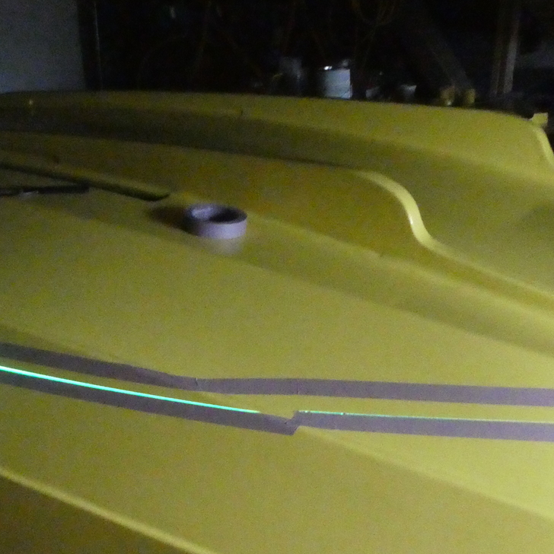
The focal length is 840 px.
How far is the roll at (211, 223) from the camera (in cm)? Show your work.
Edge pixels: (183, 218), (246, 223)
Actual size ≈ 9.9 cm
Apparent size = √((246 − 183)² + (223 − 218)²) = 63 px
Distance from the camera = focal length × actual size ÷ apparent size = 840 × 9.9 ÷ 63 = 132.0 cm
